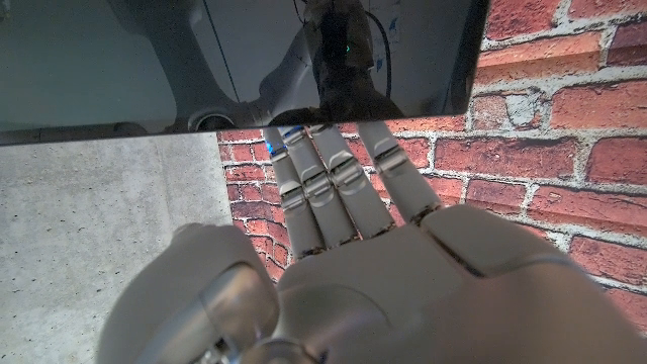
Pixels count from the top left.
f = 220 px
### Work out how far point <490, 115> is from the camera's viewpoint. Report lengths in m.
Around 0.385 metres.

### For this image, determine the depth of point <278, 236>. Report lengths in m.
Around 0.810 metres.

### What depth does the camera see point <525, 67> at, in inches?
13.8 inches from the camera.

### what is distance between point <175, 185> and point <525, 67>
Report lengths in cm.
97.9 centimetres

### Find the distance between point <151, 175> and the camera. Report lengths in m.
About 0.755 metres.

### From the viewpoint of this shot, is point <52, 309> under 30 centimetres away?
nope

